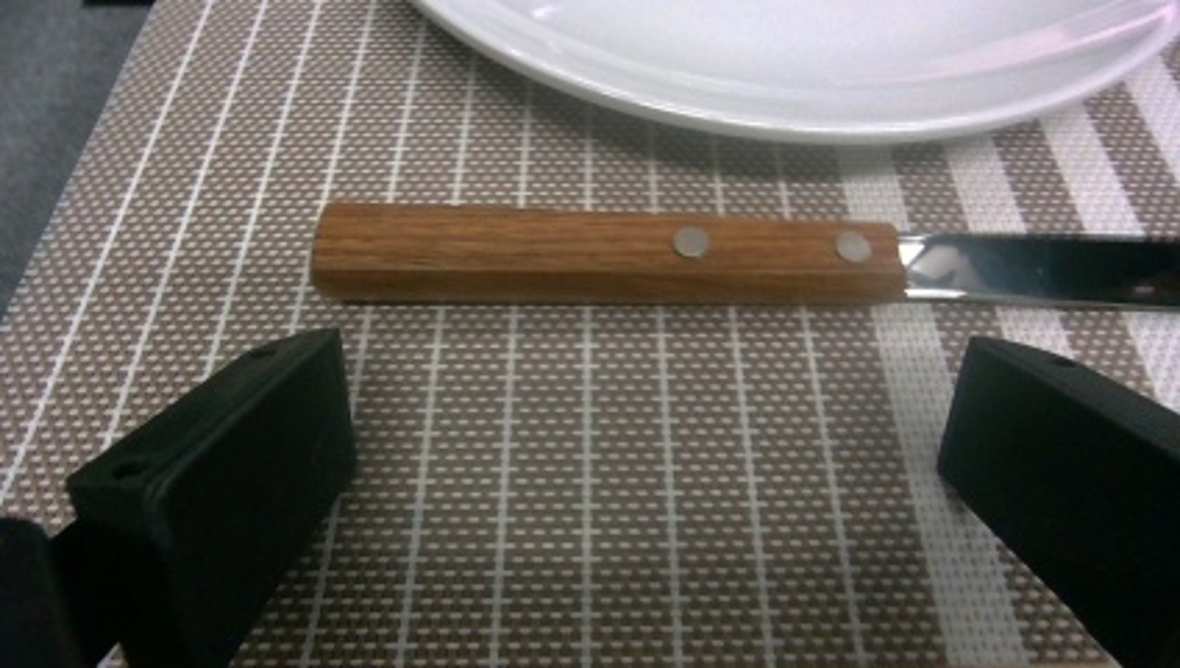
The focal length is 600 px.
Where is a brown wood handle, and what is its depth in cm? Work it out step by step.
Pixel: (399, 251)
Edge pixels: (313, 253), (897, 253)
Apparent size = 897 - 313 = 584 px
Actual size ≈ 9.6 cm
Distance = focal length * actual size / apparent size = 600 * 9.6 / 584 = 9.9 cm
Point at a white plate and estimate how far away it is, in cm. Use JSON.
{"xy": [791, 70], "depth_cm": 12.9}
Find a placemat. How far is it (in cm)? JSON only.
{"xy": [649, 494], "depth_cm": 9.2}
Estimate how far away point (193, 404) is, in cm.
6.3
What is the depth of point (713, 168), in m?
0.119
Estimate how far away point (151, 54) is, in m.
0.132
